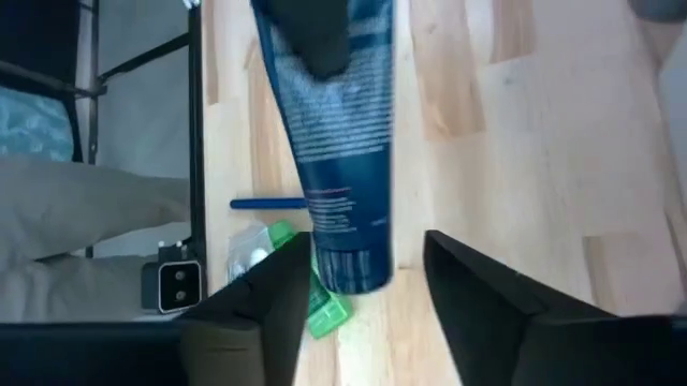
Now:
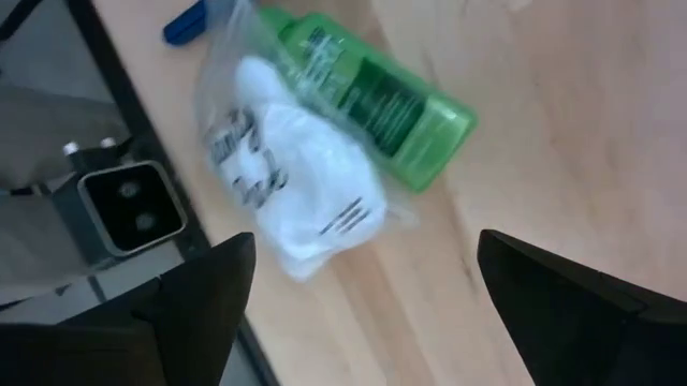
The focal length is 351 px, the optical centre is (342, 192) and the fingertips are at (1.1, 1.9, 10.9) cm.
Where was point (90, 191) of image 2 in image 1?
[161, 273]
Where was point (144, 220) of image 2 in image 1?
[180, 294]
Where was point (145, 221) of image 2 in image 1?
[180, 295]
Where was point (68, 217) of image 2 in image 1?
[143, 283]
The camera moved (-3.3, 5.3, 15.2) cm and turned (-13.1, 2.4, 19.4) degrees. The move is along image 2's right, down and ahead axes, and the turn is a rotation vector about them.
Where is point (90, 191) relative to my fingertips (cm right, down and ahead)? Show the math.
Same point in image 1: (161, 273)
Lens distortion: small
Without the rotation = (161, 273) rotated by (13.1, -2.4, -19.4) degrees = (174, 250)
Parallax in x = 174 − 90 = 84 px
Pixels from centre = 174 − 342 = -168 px
Depth = (focal length × move right − pixels from centre × move ahead) ÷ parallax = (351 × (-3.3) − (-168) × 15.2) ÷ 84 = (-1158.3 − (-2553.6)) ÷ 84 = 1395.3 ÷ 84 = 16.6 cm
Right of the camera ≈ -12.1 cm
Down from the camera ≈ 0.0 cm
From the fingertips = (right, down, depth) − fingertips = (-12.1, 0.0, 16.6) − (1.1, 1.9, 10.9) = (-13.2, -1.9, 5.7) cm
Between the fingers? no
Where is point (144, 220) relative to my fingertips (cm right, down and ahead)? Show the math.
Same point in image 1: (180, 294)
Lens distortion: small
Without the rotation = (180, 294) rotated by (13.1, -2.4, -19.4) degrees = (200, 261)
Parallax in x = 200 − 144 = 56 px
Pixels from centre = 200 − 342 = -142 px
Depth = (focal length × move right − pixels from centre × move ahead) ÷ parallax = (351 × (-3.3) − (-142) × 15.2) ÷ 56 = (-1158.3 − (-2158.4)) ÷ 56 = 1000.1 ÷ 56 = 17.9 cm
Right of the camera = (x − centre x) × depth ÷ focal length = (144 − 342) × 17.9 ÷ 351 = -10.1 cm
Down from the camera = (y − centre y) × depth ÷ focal length = (220 − 192) × 17.9 ÷ 351 = 1.4 cm
From the fingertips = (right, down, depth) − fingertips = (-10.1, 1.4, 17.9) − (1.1, 1.9, 10.9) = (-11.2, -0.5, 7.0) cm
Between the fingers? no
